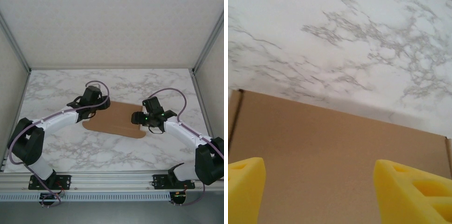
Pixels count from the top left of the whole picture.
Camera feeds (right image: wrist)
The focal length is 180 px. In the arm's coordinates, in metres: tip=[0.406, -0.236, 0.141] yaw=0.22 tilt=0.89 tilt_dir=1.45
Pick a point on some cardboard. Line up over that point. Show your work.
Cardboard: at (328, 149)
Where the gripper would land: (284, 167)
Error right in the image: about 0.043 m
Error up in the image: about 0.019 m
Image right, in the arm's axes = (cos(yaw), sin(yaw)) = (cos(0.22), sin(0.22)) = (0.976, 0.218)
Image up, in the arm's axes = (-sin(yaw), cos(yaw)) = (-0.218, 0.976)
Move = error right * image right + error up * image up = 0.043 * (0.976, 0.218) + 0.019 * (-0.218, 0.976) = (0.038, 0.028) m
New position = tip + move = (0.406, -0.236) + (0.038, 0.028) = (0.444, -0.208) m
Length of the move = sqrt(0.038^2 + 0.028^2) = 0.047 m
Already lined up (within 0.02 m)? 0.047 >= 0.02, so no
